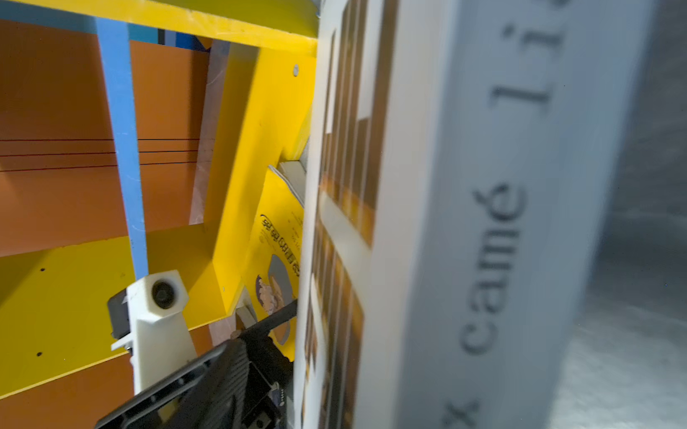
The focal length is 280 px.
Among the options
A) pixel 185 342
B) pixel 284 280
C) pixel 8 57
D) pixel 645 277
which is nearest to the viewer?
pixel 645 277

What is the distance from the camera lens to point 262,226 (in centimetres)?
31.0

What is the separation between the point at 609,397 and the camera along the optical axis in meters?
0.119

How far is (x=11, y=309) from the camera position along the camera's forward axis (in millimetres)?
394

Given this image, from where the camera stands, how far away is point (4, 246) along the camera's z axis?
0.594 m

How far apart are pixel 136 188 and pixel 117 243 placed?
418mm

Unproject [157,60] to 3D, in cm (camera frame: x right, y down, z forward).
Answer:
(-31.6, -24.4, 43.9)

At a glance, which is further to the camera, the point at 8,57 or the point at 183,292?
the point at 8,57

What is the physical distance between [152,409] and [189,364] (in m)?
0.023

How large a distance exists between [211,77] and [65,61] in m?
0.206

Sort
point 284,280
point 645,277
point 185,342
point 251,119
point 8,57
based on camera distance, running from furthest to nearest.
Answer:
1. point 8,57
2. point 251,119
3. point 284,280
4. point 185,342
5. point 645,277

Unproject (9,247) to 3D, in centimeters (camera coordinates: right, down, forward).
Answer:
(-78.0, 7.2, 60.3)

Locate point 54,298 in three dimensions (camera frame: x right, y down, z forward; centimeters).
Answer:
(-46.2, 12.6, 42.4)

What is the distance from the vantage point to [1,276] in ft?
1.338

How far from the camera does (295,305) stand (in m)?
0.222

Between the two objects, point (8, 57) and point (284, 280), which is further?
point (8, 57)

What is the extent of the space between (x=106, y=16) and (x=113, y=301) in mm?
178

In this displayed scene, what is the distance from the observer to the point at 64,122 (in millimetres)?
448

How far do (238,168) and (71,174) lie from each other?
0.441m

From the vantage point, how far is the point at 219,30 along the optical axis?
0.144 metres

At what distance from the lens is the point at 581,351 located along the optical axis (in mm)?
123

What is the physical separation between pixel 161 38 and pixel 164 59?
35 mm

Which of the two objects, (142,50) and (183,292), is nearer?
(183,292)
